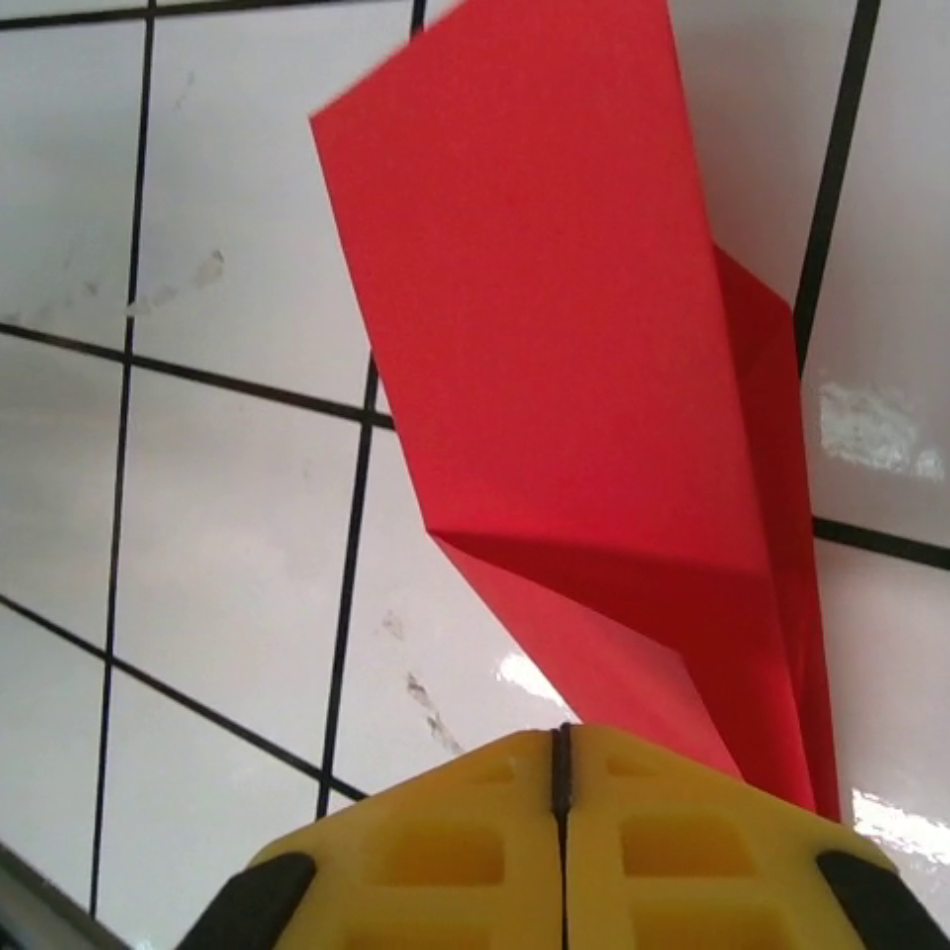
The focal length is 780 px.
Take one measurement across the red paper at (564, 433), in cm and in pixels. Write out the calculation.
Real size ≈ 8.5 cm
Endpoints: (412, 480), (793, 365)
Apparent size = √((793 − 412)² + (480 − 365)²) = 398 px
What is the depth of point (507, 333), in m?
0.14
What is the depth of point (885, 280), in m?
0.14
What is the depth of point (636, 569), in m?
0.14
